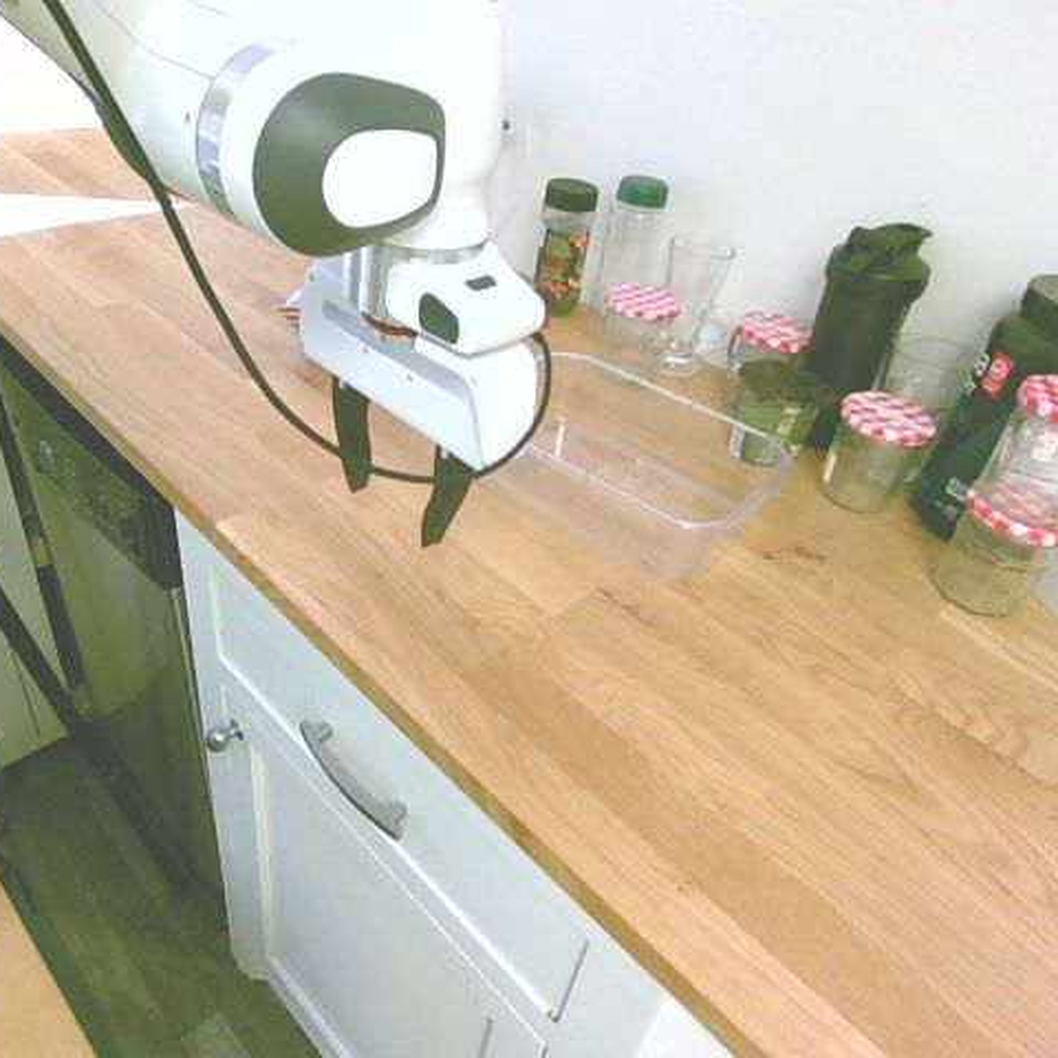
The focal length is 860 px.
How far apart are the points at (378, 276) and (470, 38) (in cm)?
13.3
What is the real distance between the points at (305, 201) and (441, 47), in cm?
11.1
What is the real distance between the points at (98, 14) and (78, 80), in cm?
4.1
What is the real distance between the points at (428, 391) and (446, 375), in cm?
1.9
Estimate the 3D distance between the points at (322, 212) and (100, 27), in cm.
13.8
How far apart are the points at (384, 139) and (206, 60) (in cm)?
9.8
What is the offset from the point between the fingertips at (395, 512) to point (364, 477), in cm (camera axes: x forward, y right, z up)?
1.7, -2.5, 2.8
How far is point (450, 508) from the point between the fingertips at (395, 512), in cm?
6.3
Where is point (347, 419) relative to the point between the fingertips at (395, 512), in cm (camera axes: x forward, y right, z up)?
-1.7, -3.4, 6.8
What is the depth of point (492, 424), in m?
0.51
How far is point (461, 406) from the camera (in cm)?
52.9
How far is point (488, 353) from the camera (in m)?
0.50
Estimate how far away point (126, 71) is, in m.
0.43
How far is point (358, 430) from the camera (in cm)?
63.8
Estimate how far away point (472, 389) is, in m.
0.51
